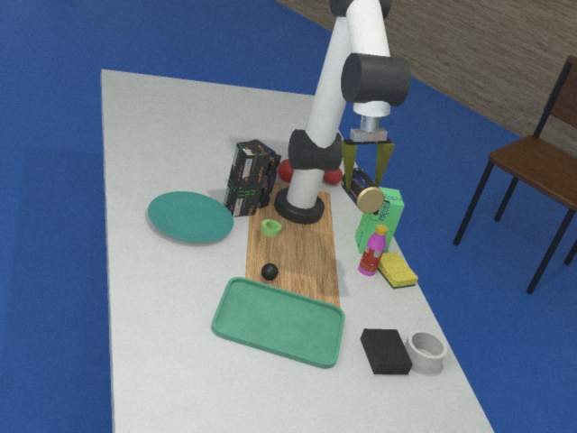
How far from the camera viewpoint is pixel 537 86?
4.453 m

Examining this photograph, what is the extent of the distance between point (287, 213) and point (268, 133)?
49.0 centimetres

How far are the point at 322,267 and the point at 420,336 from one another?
326mm

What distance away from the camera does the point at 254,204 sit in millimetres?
2094

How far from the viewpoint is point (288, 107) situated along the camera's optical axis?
2723 millimetres

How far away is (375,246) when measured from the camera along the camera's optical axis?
1.962 metres

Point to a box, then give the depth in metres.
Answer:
[246, 178], 2.025 metres

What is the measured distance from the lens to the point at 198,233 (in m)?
1.986

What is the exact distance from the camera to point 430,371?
175.6 centimetres

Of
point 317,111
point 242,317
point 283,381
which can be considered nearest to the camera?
point 283,381

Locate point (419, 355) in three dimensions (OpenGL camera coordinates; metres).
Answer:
(0.293, -0.311, -1.736)

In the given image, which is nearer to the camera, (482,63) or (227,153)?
(227,153)

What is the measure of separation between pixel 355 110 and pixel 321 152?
0.337 meters

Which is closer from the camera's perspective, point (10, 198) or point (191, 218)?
point (191, 218)

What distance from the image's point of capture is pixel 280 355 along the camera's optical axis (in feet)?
5.552

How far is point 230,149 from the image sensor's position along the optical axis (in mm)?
2387

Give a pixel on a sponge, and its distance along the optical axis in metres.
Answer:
(396, 271), 2.012 metres

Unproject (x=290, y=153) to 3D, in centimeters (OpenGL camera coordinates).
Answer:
(0.6, 16.9, -209.4)

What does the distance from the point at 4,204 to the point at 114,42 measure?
170.0 cm
